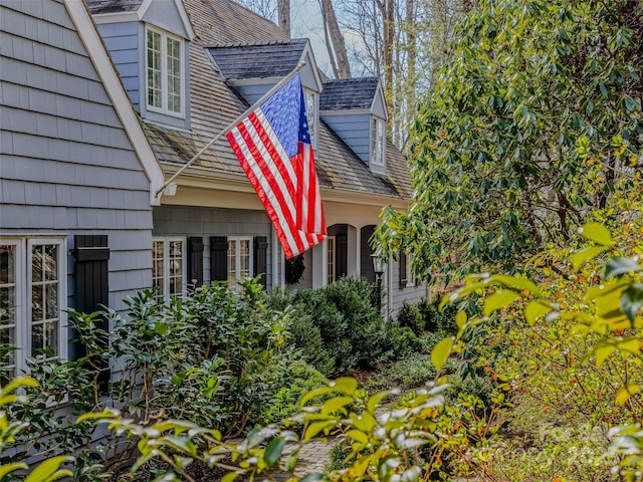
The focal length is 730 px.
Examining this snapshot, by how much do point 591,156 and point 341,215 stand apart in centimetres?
931

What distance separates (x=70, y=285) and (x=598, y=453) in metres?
5.00

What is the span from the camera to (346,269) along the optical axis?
18.2 metres

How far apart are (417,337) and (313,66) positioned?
6974mm

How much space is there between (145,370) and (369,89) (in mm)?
13077

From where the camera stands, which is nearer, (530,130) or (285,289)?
(530,130)

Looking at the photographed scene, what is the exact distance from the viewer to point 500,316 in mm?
6809

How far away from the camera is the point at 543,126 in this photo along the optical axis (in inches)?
323

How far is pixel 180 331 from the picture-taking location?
6984 millimetres

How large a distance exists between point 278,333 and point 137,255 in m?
1.90

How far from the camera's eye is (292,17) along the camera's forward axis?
3562cm

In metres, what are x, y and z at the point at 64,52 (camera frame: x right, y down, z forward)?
(-2.45, -1.80, 6.98)

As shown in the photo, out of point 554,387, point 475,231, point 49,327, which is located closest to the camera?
point 554,387

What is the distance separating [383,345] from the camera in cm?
1521

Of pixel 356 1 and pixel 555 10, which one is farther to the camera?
pixel 356 1

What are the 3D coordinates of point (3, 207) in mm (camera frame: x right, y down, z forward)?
(-2724, -288, 6262)

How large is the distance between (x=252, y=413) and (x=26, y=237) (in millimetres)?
2816

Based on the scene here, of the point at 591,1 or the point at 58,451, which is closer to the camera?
the point at 58,451

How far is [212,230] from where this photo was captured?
1153 centimetres

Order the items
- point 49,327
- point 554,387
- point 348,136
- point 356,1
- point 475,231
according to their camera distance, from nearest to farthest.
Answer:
point 554,387 → point 49,327 → point 475,231 → point 348,136 → point 356,1

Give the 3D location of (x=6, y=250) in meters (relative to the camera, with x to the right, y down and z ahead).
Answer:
(-2.75, 0.08, 6.38)

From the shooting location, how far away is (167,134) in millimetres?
10055

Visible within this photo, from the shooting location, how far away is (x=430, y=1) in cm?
2519
